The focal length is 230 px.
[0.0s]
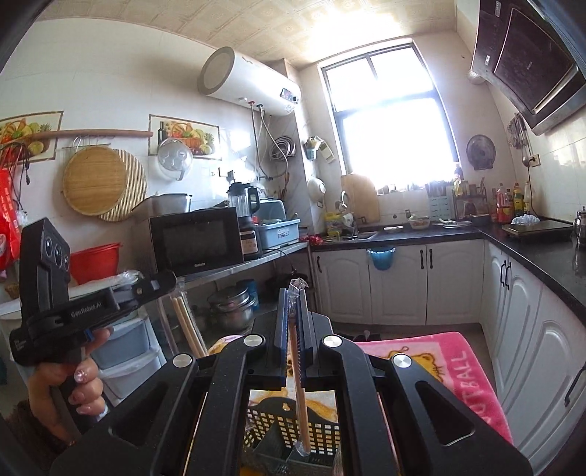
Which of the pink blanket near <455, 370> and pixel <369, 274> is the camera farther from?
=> pixel <369, 274>
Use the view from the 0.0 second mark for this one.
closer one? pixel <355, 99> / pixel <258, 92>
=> pixel <258, 92>
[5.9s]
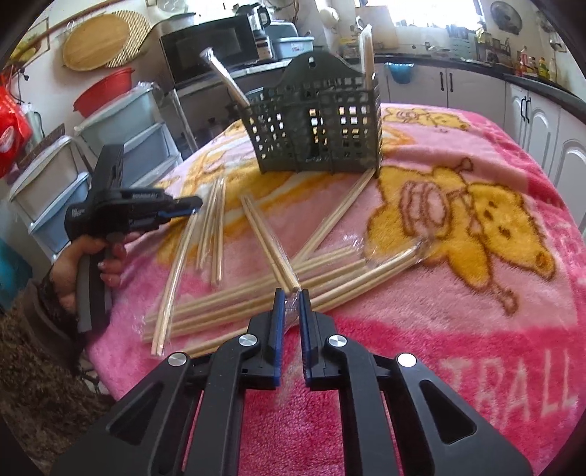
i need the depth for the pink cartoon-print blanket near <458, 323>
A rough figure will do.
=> 0.1 metres
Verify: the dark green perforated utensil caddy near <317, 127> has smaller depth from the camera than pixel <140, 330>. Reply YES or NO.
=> NO
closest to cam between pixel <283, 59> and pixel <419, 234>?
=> pixel <419, 234>
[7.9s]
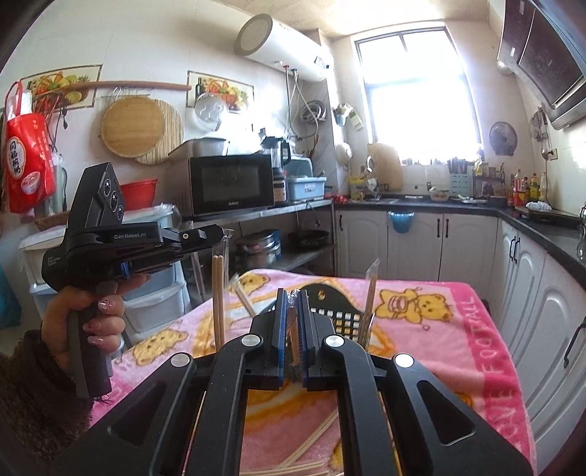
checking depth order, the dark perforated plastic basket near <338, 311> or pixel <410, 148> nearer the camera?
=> the dark perforated plastic basket near <338, 311>
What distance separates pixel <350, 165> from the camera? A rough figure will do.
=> 2.1 metres
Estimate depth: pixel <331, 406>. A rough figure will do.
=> 0.3 metres
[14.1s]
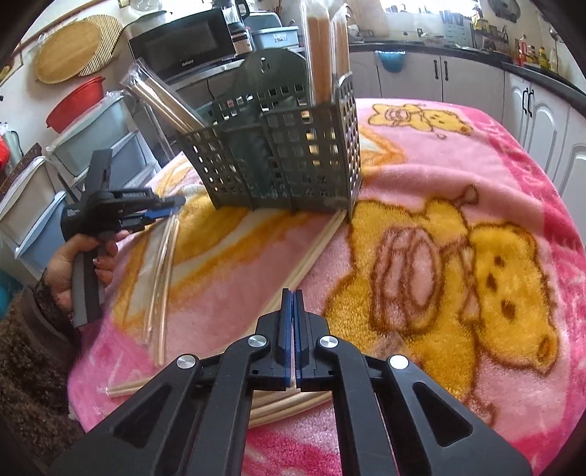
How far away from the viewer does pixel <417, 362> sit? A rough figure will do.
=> 0.1 metres
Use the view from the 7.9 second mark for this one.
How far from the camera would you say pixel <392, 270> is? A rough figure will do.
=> 1.6 metres
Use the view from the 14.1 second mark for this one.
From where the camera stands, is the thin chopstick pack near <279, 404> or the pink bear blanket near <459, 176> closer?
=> the thin chopstick pack
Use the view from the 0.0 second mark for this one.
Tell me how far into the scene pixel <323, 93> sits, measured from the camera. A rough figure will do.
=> 2.0 metres
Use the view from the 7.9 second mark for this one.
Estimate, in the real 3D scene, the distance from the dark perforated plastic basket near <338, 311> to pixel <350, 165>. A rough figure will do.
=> 2.0 metres
